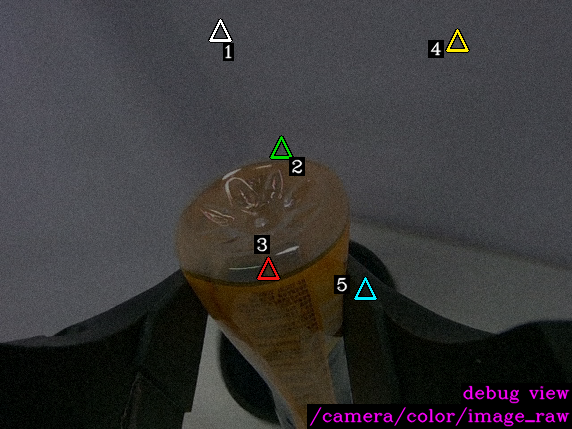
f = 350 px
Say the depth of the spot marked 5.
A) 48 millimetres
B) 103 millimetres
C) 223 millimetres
B
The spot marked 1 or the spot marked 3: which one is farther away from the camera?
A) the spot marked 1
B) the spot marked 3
A
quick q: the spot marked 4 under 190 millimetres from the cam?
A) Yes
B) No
B
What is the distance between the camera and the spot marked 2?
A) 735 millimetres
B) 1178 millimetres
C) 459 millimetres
A
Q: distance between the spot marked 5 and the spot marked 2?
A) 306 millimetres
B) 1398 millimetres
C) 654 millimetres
C
